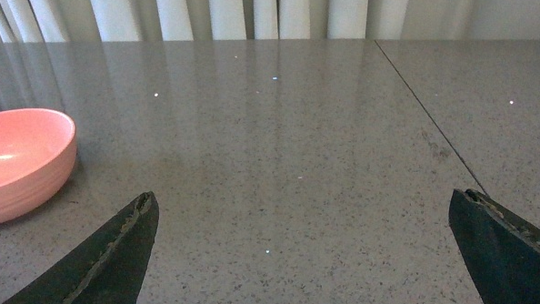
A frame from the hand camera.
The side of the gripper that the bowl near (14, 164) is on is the left.
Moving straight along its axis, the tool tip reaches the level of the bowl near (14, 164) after 9 in.
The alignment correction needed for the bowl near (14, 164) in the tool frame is 10 in left and 6 in down.
